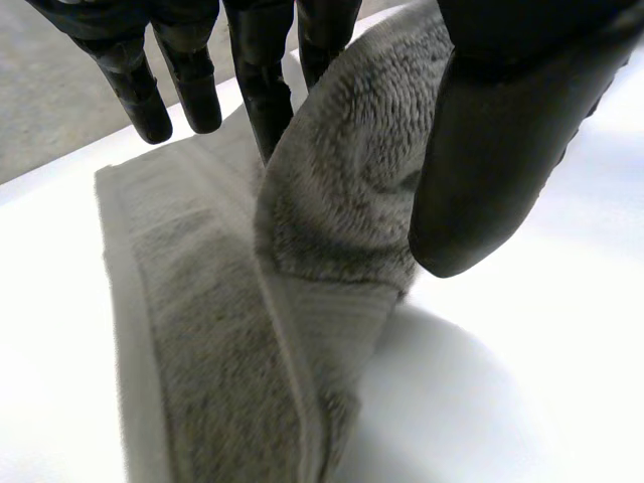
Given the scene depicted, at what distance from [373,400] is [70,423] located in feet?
0.660

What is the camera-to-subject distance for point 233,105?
0.619 meters

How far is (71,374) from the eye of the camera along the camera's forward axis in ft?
0.951

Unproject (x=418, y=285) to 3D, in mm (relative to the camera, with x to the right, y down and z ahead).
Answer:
(72, 31, 299)

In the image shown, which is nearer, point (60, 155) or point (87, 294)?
point (87, 294)

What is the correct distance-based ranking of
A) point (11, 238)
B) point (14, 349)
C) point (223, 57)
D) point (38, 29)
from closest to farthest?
point (14, 349) < point (11, 238) < point (38, 29) < point (223, 57)

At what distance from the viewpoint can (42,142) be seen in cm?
58.1

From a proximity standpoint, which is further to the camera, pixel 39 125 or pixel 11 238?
pixel 39 125

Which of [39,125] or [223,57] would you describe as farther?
[223,57]

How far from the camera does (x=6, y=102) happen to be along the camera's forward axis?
21.39 inches

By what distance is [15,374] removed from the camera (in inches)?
11.58

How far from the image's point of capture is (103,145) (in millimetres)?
599

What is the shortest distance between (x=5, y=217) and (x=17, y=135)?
0.558ft

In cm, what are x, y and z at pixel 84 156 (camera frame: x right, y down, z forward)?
(-35.0, -13.0, 57.4)

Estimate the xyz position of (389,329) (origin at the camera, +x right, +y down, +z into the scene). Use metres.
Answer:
(0.047, 0.059, 0.277)

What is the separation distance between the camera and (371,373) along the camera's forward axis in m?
0.255

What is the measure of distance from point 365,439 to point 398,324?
82 millimetres

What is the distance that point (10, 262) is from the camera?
1.295ft

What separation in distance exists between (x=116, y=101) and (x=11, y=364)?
470mm

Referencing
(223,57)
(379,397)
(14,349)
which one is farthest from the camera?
(223,57)

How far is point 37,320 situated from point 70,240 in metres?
0.106

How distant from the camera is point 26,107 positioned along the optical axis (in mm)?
558

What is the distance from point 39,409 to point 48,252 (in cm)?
18.9
